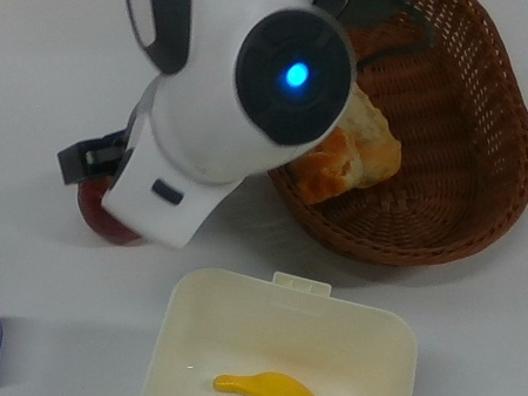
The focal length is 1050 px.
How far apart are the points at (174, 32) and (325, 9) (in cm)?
9.8
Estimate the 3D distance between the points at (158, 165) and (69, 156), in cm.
13.6
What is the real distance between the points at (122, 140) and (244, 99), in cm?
23.1
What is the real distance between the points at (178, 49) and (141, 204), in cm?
12.3
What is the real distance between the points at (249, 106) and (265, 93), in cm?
1.1
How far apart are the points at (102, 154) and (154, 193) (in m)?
0.11
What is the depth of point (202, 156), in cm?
62.2
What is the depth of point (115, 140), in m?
0.78
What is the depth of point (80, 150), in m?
0.78
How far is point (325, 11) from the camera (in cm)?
61.9
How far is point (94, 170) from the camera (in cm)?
77.7
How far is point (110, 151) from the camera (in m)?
0.78
